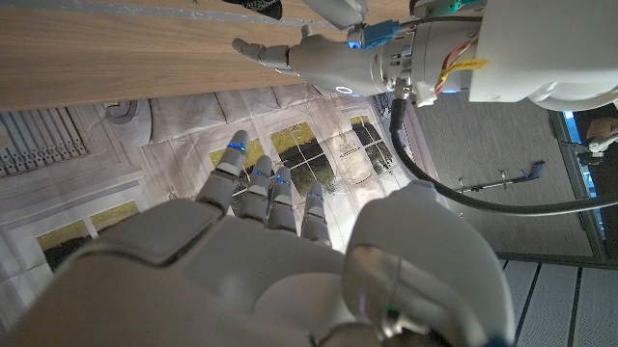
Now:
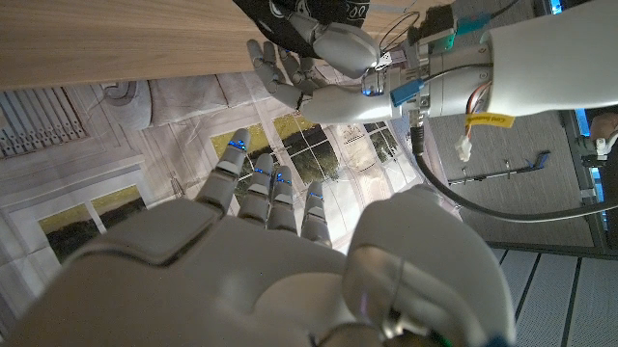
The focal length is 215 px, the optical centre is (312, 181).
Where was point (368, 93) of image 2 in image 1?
moved
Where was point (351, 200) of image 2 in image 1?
[347, 212]
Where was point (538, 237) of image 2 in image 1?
[537, 247]
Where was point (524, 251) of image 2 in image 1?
[525, 261]
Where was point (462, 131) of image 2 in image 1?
[457, 143]
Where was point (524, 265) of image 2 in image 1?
[525, 275]
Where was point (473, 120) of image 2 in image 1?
moved
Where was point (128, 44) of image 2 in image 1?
[131, 67]
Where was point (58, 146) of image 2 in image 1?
[59, 163]
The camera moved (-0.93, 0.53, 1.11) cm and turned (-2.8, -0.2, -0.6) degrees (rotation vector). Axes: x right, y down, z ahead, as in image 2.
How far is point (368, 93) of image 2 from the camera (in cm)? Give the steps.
Match in image 1: it moved, so can't triangulate
Depth ≈ 21.7 cm
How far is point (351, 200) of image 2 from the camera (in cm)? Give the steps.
Match in image 1: (347, 212)
Lens distortion: small
Without the rotation = (347, 212) rotated by (2.8, 0.2, 0.6) degrees = (347, 202)
Shift in x = 347 − 351 = -4 px, too small to triangulate
Depth ≈ 71.8 cm
